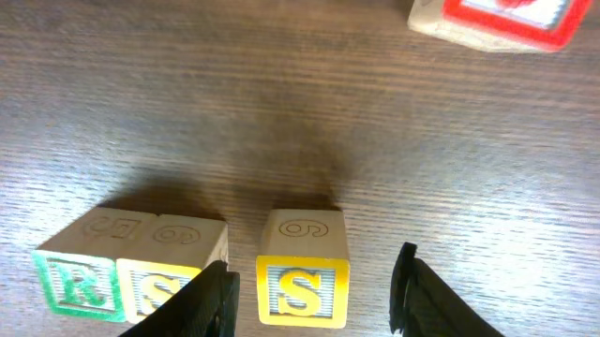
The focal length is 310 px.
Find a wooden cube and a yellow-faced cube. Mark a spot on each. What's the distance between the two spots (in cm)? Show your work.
Wooden cube: pixel (182, 242), depth ≈ 11.6 cm
Yellow-faced cube: pixel (303, 260), depth ≈ 10.1 cm
Gap across the image ≈ 4.6 cm
Depth gap = 11.6 - 10.1 = 1.5 cm
Total distance = √(gap across the image² + depth gap²) = √(4.6² + 1.5²) = 4.8 cm
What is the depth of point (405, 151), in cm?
11.8
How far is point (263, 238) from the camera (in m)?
0.112
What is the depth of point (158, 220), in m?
0.129
